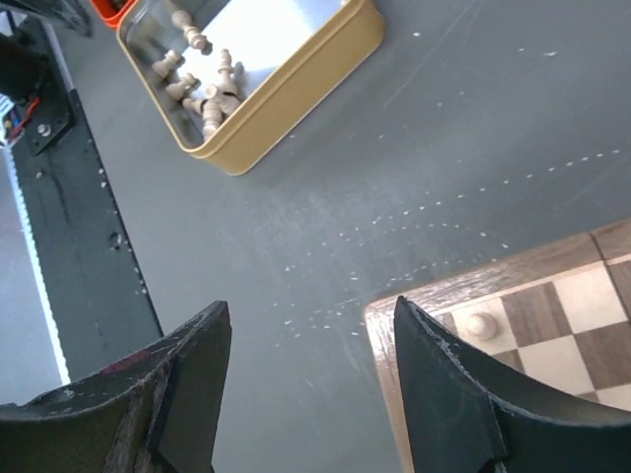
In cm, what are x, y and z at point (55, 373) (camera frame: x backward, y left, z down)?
(-44.8, 25.8, 13.6)

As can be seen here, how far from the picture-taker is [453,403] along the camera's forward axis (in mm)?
84

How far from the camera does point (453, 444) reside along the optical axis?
8.3cm

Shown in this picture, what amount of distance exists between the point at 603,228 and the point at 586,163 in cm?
5.4

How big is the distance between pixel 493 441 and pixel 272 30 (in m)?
0.413

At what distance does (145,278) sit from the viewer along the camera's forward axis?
426mm

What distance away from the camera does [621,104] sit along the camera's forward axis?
0.278 metres

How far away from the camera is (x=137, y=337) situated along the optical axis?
1.350 feet

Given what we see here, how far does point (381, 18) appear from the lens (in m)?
0.354

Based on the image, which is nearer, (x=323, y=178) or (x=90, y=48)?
(x=323, y=178)

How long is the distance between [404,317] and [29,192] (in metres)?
0.536

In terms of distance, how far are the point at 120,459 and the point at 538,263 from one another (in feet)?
0.814

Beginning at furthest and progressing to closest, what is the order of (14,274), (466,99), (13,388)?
1. (14,274)
2. (13,388)
3. (466,99)

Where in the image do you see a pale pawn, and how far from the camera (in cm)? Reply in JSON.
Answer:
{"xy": [481, 325], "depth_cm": 26.3}

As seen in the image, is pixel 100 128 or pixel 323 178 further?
pixel 100 128

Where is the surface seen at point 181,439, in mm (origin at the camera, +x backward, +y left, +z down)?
(-94, 28, 43)

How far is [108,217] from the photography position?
462 millimetres

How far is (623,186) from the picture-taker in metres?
0.268
